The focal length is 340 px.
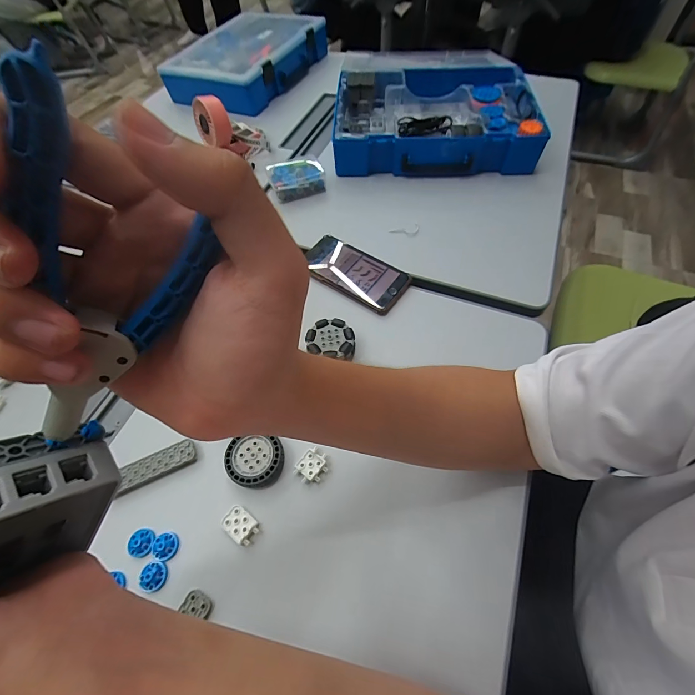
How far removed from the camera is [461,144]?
1.839 feet

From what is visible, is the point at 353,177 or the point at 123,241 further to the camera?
the point at 353,177

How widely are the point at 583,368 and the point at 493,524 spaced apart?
0.180 metres

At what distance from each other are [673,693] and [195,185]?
40.6cm

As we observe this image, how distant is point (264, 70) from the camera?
29.28 inches

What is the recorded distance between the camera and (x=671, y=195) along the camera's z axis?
139.9 cm

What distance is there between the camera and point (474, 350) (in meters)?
0.459

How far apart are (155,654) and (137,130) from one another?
205 mm

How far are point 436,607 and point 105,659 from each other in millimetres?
269

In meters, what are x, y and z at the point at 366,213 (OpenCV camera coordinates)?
(0.033, -0.228, 0.578)

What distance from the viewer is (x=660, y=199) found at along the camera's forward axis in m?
1.392

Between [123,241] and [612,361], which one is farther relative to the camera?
[612,361]

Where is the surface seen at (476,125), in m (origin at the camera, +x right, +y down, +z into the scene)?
(0.223, -0.383, 0.586)

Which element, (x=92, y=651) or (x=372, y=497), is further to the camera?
(x=372, y=497)

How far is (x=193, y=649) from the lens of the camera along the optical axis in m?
0.163

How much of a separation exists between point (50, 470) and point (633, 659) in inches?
16.26

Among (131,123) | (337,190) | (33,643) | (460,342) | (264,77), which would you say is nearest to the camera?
(131,123)

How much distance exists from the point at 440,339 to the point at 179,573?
0.391 meters

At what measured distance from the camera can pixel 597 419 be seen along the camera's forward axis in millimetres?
243

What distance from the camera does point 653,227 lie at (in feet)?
4.324

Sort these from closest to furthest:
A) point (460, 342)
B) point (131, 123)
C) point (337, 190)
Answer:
point (131, 123), point (460, 342), point (337, 190)

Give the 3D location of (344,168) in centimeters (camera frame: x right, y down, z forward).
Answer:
(-0.5, -32.0, 60.5)

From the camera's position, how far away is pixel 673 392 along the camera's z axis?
0.210 meters
